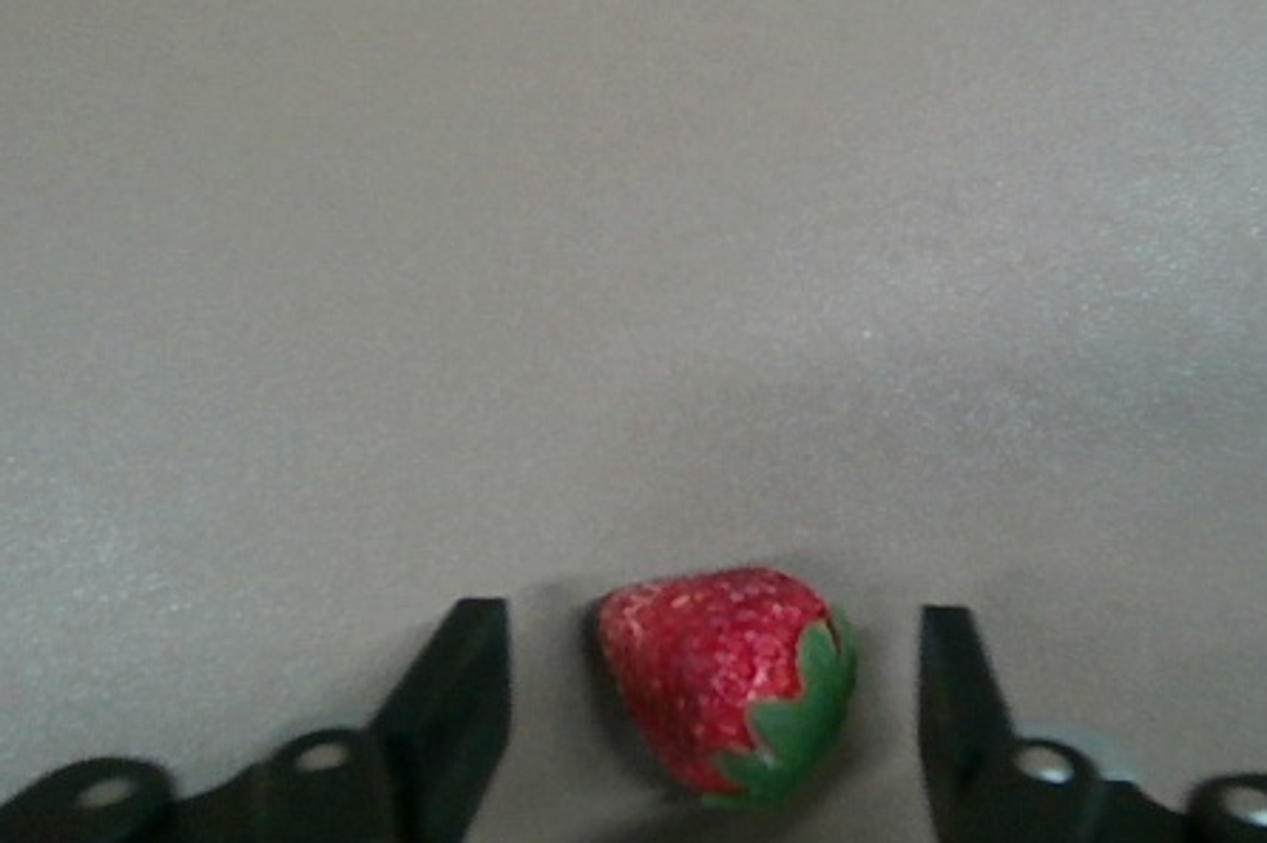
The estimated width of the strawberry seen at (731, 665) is 3 cm.
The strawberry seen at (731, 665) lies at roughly 14 cm from the camera.
